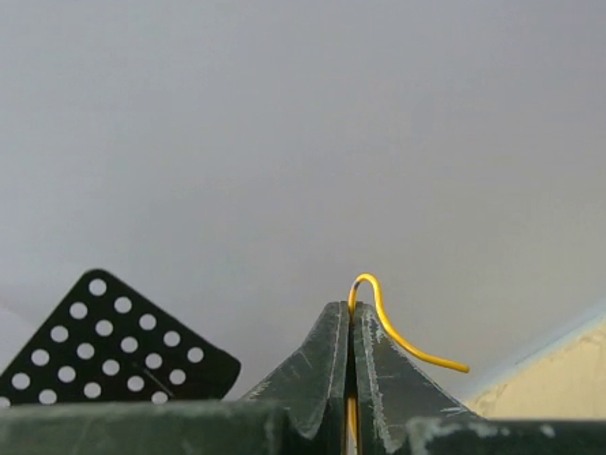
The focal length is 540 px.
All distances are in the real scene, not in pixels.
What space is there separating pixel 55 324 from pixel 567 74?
796 millimetres

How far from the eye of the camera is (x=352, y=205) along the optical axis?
2.858 feet

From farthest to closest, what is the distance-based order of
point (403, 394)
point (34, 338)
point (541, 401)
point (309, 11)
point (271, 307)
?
point (271, 307) → point (541, 401) → point (34, 338) → point (309, 11) → point (403, 394)

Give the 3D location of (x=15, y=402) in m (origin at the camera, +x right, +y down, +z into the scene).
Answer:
(-0.410, 0.252, 0.795)

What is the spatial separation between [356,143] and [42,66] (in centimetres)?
48.8

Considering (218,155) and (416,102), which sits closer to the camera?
(416,102)

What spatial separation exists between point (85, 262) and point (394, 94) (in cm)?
66.1

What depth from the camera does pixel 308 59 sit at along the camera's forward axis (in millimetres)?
765

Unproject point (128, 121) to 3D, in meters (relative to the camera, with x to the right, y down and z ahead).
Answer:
(-0.270, -0.164, 0.874)

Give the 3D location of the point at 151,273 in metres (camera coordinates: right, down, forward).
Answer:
(-0.280, 0.086, 1.029)

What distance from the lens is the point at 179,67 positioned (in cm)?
81.0

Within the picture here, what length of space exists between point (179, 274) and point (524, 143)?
25.39 inches

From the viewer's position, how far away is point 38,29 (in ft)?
2.710

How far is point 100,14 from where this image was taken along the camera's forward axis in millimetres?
794

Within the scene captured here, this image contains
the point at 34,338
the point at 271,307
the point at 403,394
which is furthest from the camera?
the point at 271,307

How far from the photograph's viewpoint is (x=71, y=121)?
89.6 cm

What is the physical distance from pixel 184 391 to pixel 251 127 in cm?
41.4

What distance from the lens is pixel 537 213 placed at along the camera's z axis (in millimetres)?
812

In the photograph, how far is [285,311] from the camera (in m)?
1.018

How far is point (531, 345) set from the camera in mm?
938

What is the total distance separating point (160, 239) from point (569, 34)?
2.389ft

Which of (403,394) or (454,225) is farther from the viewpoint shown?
(454,225)

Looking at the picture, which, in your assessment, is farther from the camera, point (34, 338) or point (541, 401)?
point (541, 401)
